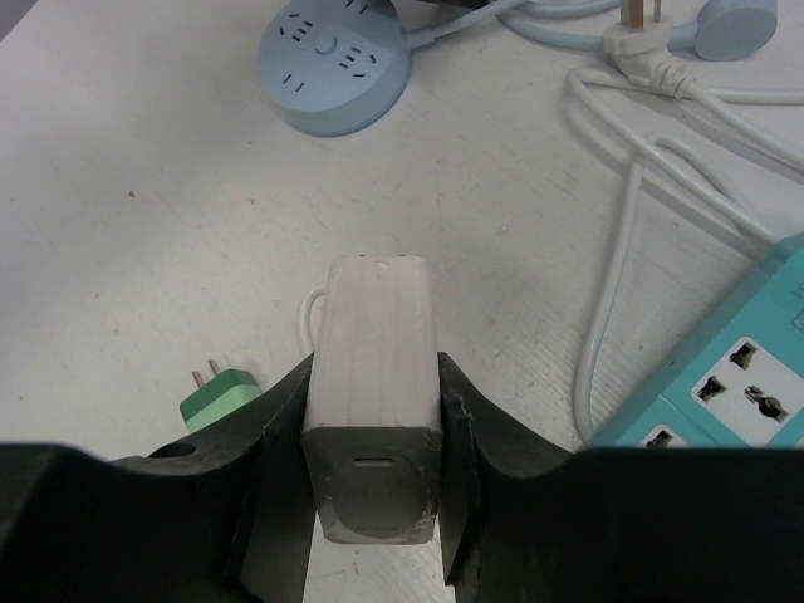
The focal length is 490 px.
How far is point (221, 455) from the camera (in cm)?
7.3
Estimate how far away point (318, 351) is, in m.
0.112
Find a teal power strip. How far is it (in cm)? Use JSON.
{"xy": [730, 386], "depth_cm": 19.8}
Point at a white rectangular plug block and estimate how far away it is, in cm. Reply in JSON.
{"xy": [372, 420], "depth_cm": 9.8}
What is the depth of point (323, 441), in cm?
10.0
